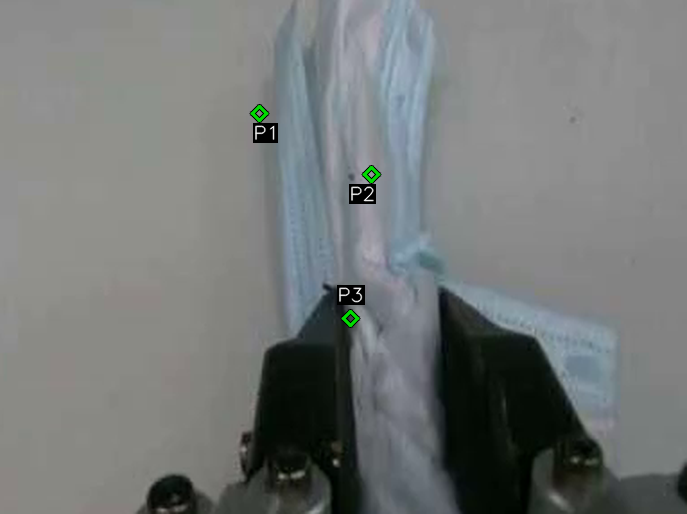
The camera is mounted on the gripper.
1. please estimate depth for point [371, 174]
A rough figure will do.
Close to 14 cm.
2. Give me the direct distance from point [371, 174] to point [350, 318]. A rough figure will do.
Somewhere around 3 cm.
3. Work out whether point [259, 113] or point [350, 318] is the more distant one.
Point [259, 113] is the farther one.
